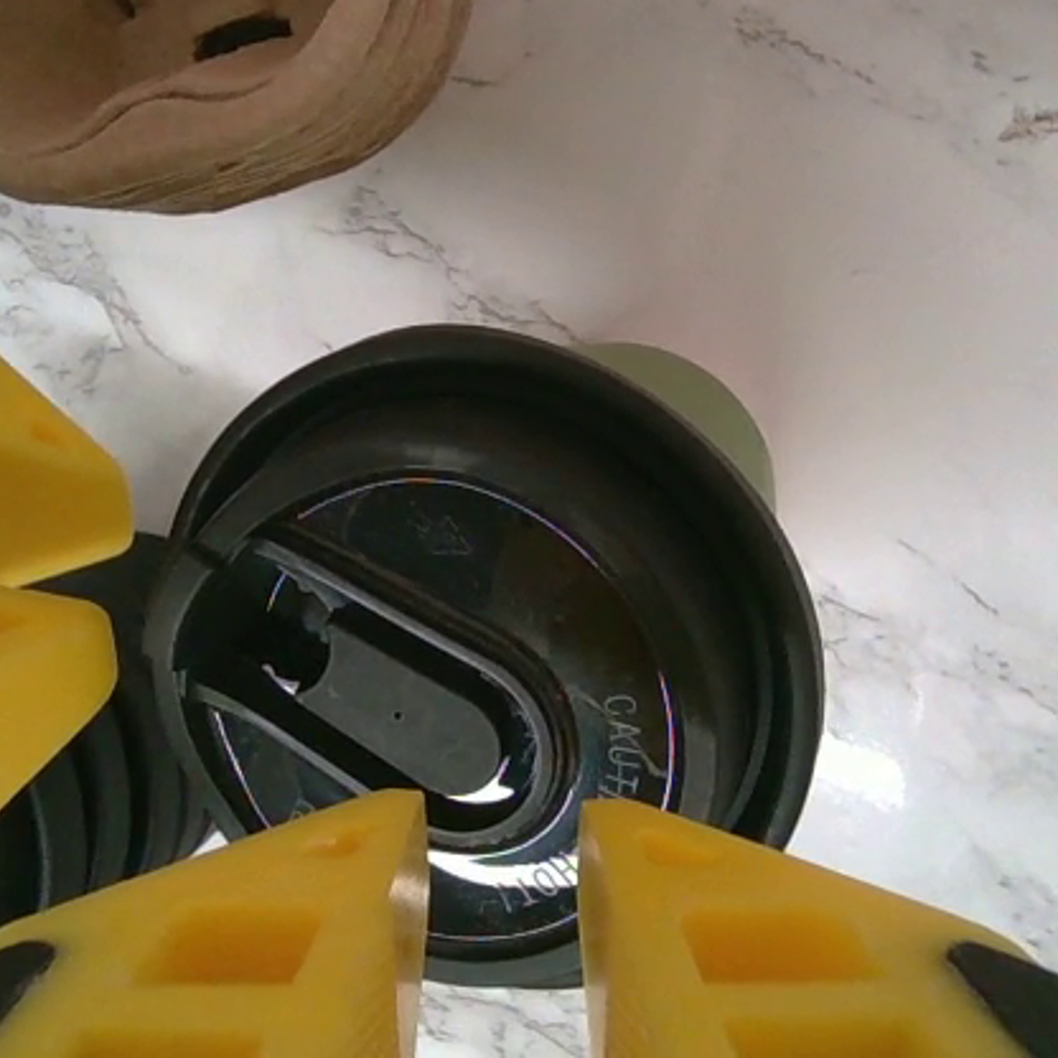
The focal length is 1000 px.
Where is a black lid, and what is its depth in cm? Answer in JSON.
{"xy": [466, 576], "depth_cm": 11.4}
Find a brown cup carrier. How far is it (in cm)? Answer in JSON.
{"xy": [105, 21], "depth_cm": 20.5}
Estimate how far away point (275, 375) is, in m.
0.258
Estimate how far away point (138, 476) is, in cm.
28.0
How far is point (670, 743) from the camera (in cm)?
10.8
